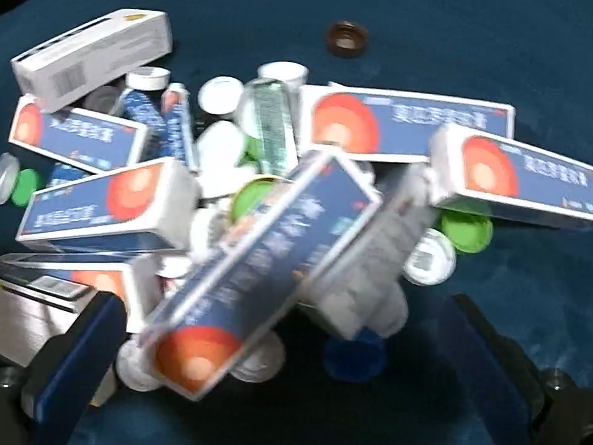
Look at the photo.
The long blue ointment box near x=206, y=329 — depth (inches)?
about 6 inches
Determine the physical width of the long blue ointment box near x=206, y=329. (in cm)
about 4 centimeters
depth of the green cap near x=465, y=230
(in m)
about 0.19 meters
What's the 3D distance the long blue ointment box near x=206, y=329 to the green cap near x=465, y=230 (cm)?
about 15 centimeters
